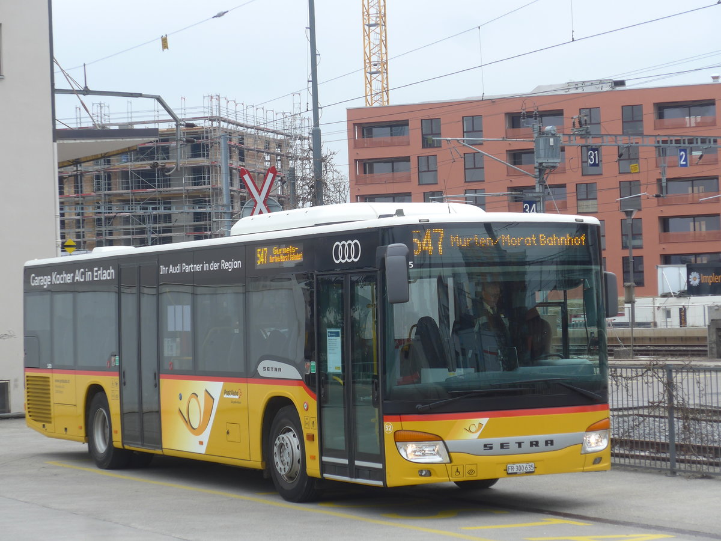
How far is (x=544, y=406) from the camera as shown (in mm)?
9820

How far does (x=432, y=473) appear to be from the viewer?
31.0 ft

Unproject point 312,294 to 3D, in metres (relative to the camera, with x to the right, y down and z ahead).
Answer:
(-0.49, 0.25, 10.74)

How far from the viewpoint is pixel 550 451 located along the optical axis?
9828 millimetres

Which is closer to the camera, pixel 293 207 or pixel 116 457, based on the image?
pixel 116 457

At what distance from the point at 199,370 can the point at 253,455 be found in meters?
1.53

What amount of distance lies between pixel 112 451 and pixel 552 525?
7.34 meters

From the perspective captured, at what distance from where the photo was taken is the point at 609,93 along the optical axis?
69375 mm

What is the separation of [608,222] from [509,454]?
6366 centimetres

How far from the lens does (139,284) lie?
14.0 meters

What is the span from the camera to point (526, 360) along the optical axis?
984 cm

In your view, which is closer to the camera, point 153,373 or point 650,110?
point 153,373

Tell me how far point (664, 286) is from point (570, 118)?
14704 millimetres

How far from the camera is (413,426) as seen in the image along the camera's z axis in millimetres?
9477

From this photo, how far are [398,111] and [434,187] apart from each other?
20.0ft

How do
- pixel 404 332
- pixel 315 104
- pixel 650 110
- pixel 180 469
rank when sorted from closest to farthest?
pixel 404 332
pixel 180 469
pixel 315 104
pixel 650 110

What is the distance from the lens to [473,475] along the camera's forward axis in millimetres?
9523

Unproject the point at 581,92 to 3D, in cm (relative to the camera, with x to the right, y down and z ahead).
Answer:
(1469, -1178, 7019)

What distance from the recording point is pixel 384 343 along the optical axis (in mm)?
9656

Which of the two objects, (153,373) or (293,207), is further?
(293,207)

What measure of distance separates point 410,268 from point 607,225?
63.9 meters

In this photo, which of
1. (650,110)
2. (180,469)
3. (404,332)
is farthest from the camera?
(650,110)

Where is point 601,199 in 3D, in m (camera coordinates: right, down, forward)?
(16.11, -4.73, 70.81)
